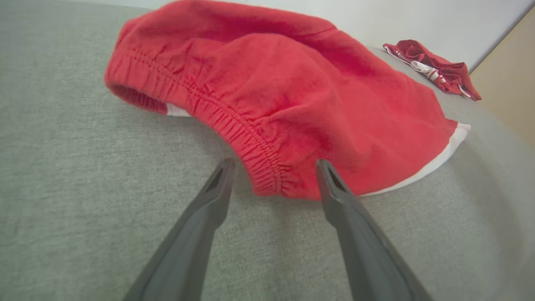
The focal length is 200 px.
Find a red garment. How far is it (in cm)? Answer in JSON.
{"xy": [299, 97], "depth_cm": 12.4}
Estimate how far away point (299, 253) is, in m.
0.12
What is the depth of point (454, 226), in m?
0.17
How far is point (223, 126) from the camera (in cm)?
11.6
